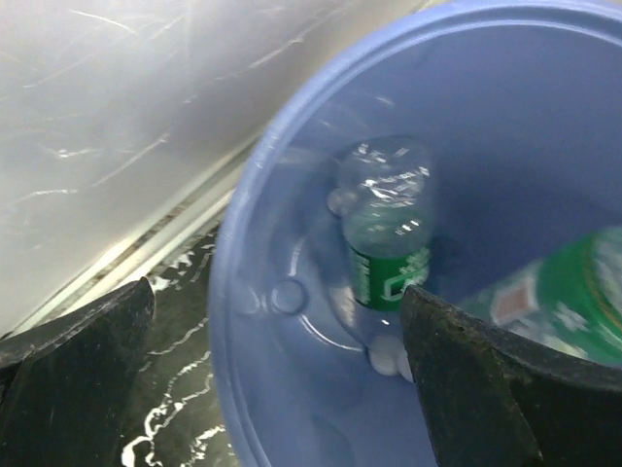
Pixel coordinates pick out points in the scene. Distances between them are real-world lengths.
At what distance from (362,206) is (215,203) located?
188 millimetres

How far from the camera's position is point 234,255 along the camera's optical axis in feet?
0.487

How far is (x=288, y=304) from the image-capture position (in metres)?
0.418

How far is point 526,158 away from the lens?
257 millimetres

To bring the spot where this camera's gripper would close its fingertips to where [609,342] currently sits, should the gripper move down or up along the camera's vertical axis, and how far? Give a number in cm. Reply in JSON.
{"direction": "down", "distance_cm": 3.1}

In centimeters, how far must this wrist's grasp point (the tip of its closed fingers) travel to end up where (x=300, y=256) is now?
27.4

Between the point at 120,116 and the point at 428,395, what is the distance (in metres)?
0.194

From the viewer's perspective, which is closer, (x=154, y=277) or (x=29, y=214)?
(x=29, y=214)

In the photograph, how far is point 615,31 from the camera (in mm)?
172

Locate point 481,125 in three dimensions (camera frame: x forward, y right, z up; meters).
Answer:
(0.247, 0.097, 0.061)

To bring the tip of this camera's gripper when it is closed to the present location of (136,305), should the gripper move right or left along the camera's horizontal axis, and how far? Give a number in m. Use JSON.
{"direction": "left", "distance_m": 0.042}

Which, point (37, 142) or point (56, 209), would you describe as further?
point (56, 209)

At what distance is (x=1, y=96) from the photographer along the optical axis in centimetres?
14.4

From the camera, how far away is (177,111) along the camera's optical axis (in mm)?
256

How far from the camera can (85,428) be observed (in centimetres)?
9.4

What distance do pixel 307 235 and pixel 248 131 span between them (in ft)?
0.380

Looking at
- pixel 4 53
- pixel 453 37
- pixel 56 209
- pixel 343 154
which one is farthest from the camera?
pixel 343 154

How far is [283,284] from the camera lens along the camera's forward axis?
418mm

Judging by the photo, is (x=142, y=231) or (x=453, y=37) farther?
(x=142, y=231)

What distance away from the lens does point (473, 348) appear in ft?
0.301

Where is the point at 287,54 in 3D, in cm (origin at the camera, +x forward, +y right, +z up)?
(31.1, -1.8, 13.2)

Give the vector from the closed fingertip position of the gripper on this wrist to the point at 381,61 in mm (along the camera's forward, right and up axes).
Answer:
(19, 41, 87)

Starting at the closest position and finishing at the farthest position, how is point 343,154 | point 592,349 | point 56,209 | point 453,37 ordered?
point 453,37 → point 592,349 → point 56,209 → point 343,154

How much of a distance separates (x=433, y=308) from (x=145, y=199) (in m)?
0.303

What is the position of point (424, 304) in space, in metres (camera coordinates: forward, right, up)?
(0.124, 0.033, -0.020)

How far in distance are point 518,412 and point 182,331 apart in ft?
1.235

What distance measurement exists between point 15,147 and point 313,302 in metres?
0.302
